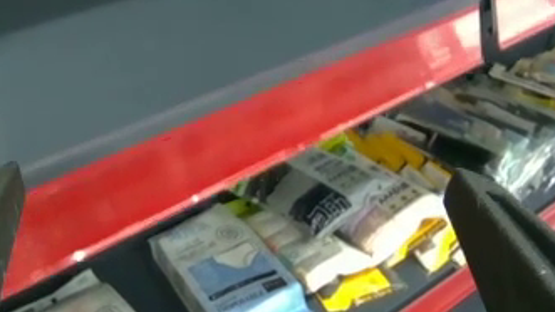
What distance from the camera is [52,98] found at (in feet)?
0.928

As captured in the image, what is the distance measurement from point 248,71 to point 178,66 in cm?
4.0

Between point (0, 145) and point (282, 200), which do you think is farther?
point (282, 200)

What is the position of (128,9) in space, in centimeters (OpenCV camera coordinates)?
(-10.3, -10.0, 37.3)

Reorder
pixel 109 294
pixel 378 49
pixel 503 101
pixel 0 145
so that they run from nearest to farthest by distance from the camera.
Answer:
pixel 0 145 < pixel 378 49 < pixel 109 294 < pixel 503 101

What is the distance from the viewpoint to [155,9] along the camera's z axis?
37.4 cm

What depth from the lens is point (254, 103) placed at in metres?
0.301

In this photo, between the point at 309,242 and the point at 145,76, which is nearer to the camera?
the point at 145,76

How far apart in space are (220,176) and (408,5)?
0.182 metres

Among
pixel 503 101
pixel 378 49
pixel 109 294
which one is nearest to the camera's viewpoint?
pixel 378 49

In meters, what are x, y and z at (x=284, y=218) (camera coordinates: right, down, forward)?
(0.006, 0.086, 0.747)

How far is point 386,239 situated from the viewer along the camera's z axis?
0.730m

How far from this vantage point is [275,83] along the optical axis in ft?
1.014

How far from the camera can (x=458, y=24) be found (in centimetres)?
39.3

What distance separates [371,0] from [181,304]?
43.9 cm

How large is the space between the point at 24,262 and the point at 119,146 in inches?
2.77

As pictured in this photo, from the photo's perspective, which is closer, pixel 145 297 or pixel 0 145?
pixel 0 145

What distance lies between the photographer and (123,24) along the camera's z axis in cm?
35.4

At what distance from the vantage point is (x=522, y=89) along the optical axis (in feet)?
3.457

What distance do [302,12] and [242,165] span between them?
12.7cm

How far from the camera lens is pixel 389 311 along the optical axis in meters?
0.698

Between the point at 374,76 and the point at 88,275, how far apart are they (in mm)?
507

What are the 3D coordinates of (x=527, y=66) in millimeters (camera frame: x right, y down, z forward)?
(456, -163, 1116)
